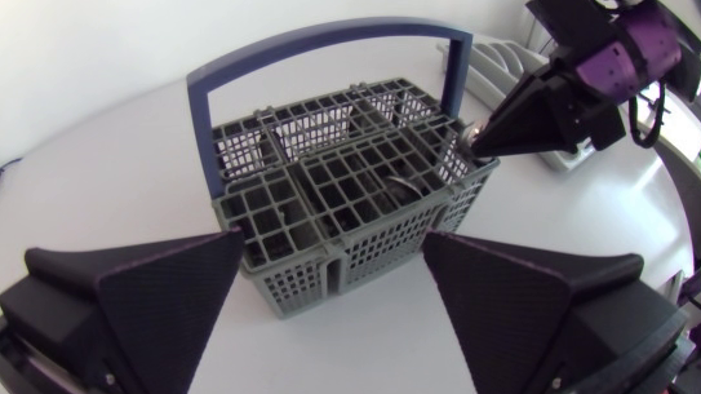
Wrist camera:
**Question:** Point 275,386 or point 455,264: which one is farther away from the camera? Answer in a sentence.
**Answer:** Between point 275,386 and point 455,264, the more distant from the lens is point 275,386.

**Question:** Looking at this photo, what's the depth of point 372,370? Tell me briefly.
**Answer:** Point 372,370 has a depth from the camera of 22.8 centimeters.

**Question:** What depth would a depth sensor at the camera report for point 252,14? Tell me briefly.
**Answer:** From the lens, point 252,14 is about 50.3 centimeters away.

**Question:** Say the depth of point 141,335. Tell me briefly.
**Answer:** The z-distance from the camera to point 141,335 is 4.7 centimeters.

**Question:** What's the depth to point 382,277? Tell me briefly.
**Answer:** The camera depth at point 382,277 is 28.5 centimeters.

